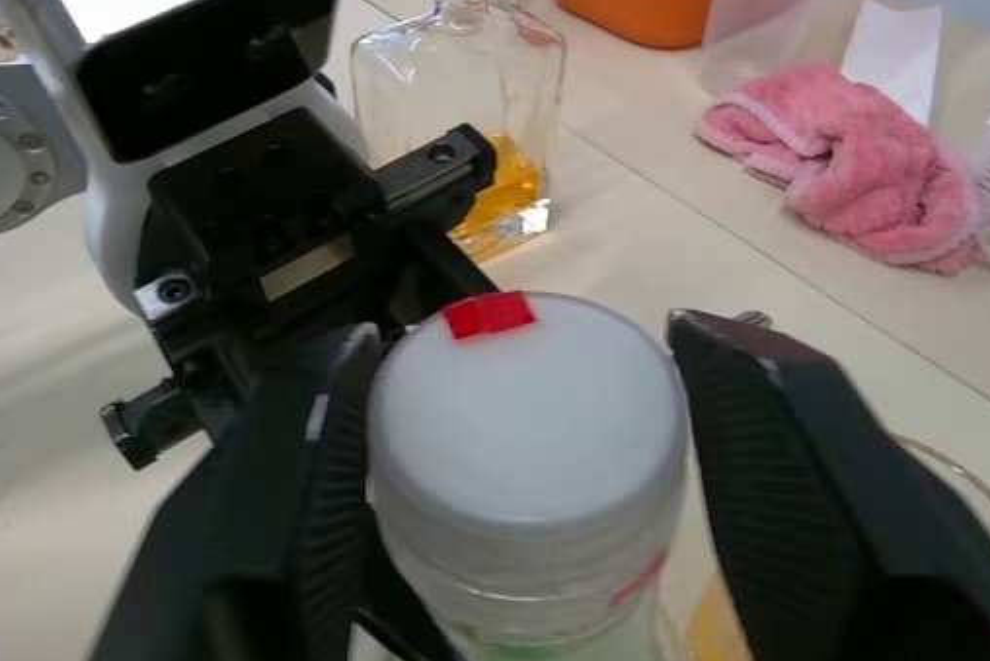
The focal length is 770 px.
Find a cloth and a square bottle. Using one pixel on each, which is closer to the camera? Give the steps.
Cloth: pixel (852, 156), depth ≈ 40.1 cm
Square bottle: pixel (464, 98), depth ≈ 34.3 cm
Depths: 34.3 < 40.1
Answer: square bottle
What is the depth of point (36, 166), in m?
0.19
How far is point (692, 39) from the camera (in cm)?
57.3
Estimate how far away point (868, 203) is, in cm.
39.9
